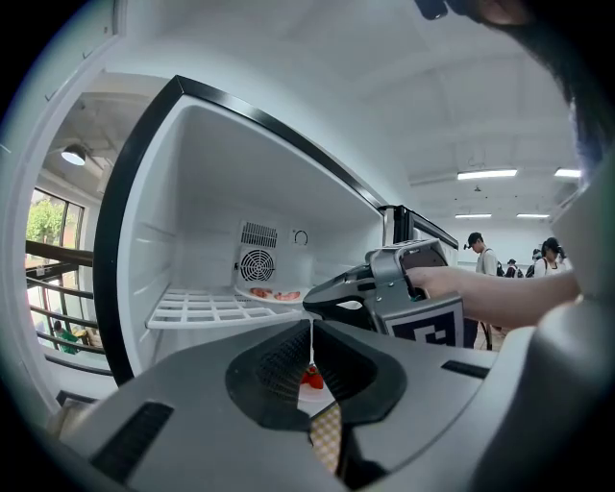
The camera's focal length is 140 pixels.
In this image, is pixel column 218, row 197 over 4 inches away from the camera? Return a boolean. true
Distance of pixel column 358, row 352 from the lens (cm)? It's about 6.1 centimetres away.
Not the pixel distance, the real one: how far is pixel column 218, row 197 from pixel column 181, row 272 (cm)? 16.5 centimetres or so.
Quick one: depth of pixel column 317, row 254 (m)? I'd say 0.430 metres.
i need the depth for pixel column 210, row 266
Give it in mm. I'd estimate 261 millimetres.
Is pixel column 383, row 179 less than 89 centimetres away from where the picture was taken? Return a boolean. false
